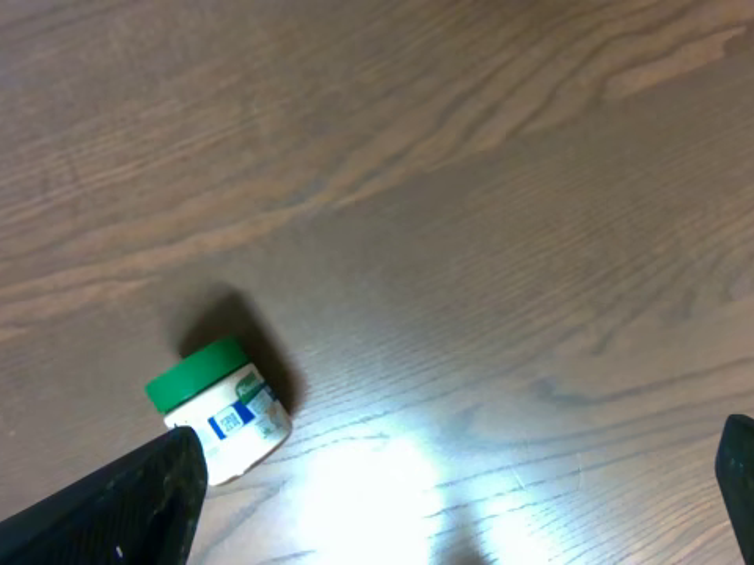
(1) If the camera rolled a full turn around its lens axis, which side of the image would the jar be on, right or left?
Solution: left
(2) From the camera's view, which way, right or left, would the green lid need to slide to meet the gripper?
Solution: right
